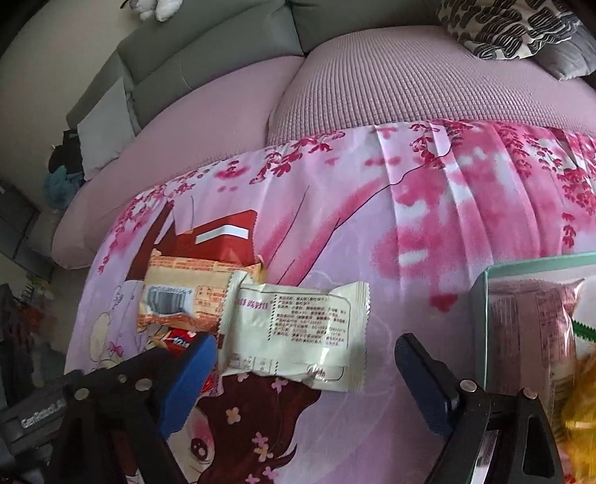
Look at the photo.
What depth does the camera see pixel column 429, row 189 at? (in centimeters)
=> 16.2 centimeters
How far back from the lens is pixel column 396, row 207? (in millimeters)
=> 165 millimeters
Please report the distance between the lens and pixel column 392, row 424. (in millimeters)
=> 97 millimeters
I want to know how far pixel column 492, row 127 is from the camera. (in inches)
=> 6.6 inches
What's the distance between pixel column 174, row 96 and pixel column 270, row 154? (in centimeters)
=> 79.8 centimeters
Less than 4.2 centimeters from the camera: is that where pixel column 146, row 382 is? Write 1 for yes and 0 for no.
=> 0
